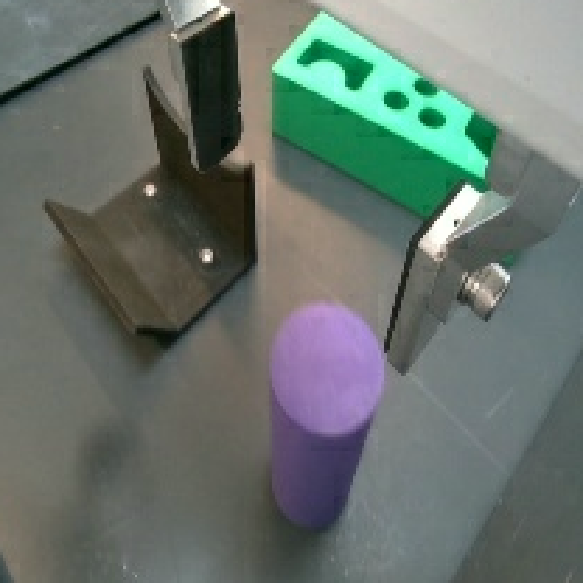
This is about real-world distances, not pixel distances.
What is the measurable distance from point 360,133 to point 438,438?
0.19m

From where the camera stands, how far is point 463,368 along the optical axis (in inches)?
12.10

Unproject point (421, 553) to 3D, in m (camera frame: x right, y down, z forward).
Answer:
(0.075, 0.114, 0.249)

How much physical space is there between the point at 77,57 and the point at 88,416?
1.070ft

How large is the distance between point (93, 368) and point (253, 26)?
0.35 metres

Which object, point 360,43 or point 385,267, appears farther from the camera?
point 360,43

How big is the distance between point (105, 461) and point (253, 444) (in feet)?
0.31

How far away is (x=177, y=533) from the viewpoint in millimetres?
249

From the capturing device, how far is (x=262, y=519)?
25.4 centimetres

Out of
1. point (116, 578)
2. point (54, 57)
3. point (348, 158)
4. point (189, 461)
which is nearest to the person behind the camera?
point (116, 578)

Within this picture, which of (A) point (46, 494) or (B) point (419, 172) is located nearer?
(A) point (46, 494)

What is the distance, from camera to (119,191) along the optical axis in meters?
0.38

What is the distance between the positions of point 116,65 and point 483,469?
0.45m

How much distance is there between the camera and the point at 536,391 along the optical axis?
0.30 m

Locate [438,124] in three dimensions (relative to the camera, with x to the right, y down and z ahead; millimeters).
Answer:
(122, -104, 370)

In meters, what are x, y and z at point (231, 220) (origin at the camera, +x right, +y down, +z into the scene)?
(-0.046, -0.040, 0.332)

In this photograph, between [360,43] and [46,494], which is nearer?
[46,494]

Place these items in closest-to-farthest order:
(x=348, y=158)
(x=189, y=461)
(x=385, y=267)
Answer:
(x=189, y=461), (x=385, y=267), (x=348, y=158)

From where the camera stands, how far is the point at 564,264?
1.162 ft

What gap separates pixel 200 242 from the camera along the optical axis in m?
0.34

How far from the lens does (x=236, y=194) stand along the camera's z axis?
0.31m

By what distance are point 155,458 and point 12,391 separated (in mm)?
109

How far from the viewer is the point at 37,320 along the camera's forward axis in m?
0.31
